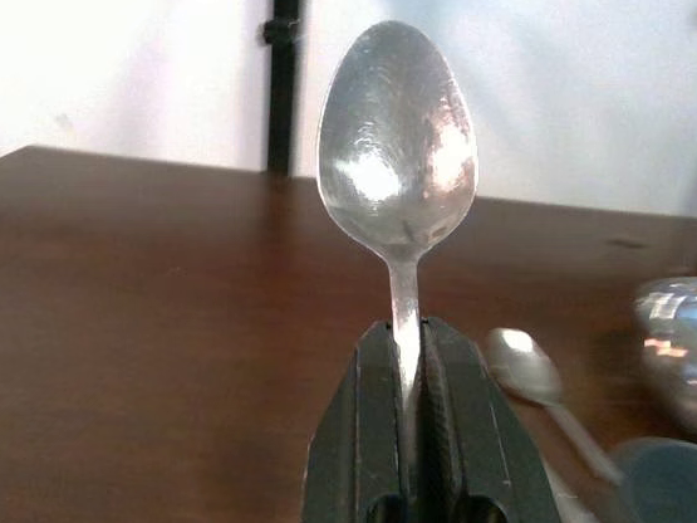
[request] At what distance from the camera does the spot at x=330, y=433 appear (cm)?
[reply] The spot at x=330, y=433 sits about 7.6 centimetres away.
[request] Depth reading at the spot at x=406, y=79 (cm)?
[reply] The camera is 13.1 centimetres from the spot at x=406, y=79.
[request] Could you estimate how far the spot at x=504, y=438 is from the camera (cm)?
[reply] The spot at x=504, y=438 sits about 7.3 centimetres away.
[request] Which of the spot at x=432, y=335 and the spot at x=465, y=165 is the camera farther from?
[reply] Farther: the spot at x=465, y=165
[request] Report the depth value at the spot at x=402, y=454. [cm]
[reply] Somewhere near 7.0 centimetres.
[request] Report the point-to-point distance between the spot at x=386, y=384 and the spot at x=330, y=433. [cm]
[reply] I'd say 1.2 centimetres.
[request] distance from the spot at x=402, y=454 to the spot at x=465, y=165 (cm)?
[reply] Estimated: 7.9 centimetres.
[request] Not the pixel distance, the real one: how far is the spot at x=406, y=79 from the spot at x=432, y=335 (cm)?
[reply] Straight line: 7.0 centimetres.
